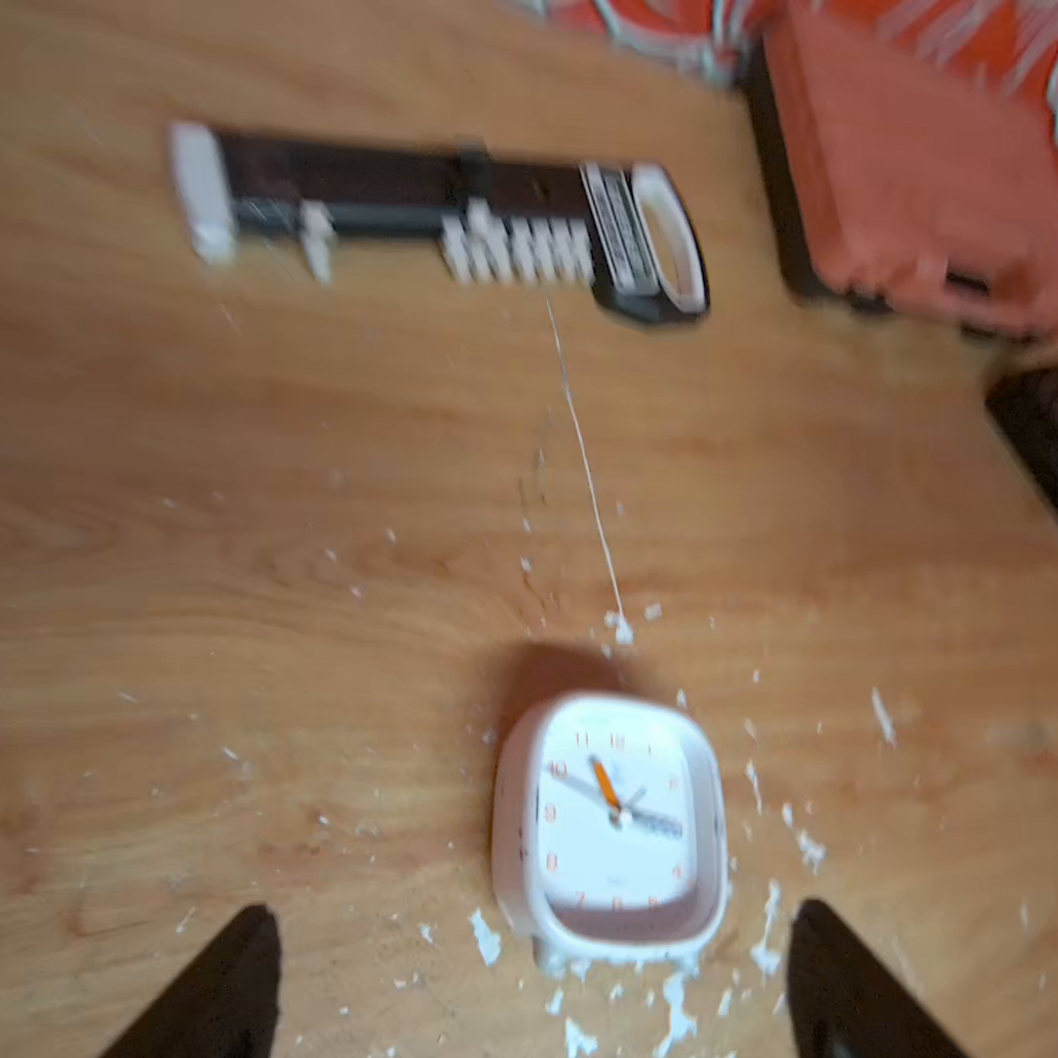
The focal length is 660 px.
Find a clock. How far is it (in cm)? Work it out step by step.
Location: (610, 859)
Edges: (492, 838), (724, 820)
Apparent size = √((724 - 492)² + (838 - 820)²) = 233 px
True size ≈ 9.4 cm
Distance = focal length · true size / apparent size = 660 · 9.4 / 233 = 26.6 cm
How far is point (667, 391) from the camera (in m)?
0.364
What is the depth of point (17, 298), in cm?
24.9
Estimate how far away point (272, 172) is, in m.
0.287
